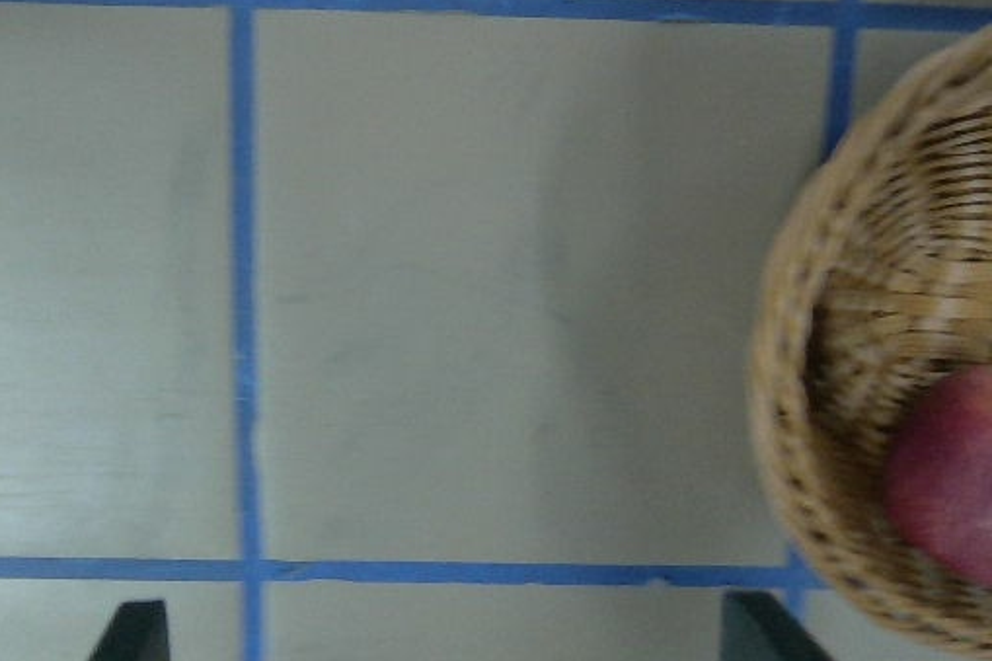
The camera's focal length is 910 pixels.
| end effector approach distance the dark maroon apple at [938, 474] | 6 in |
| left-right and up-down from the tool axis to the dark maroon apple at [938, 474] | 7 in to the right / 1 in down |
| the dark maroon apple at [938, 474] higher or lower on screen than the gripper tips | higher |
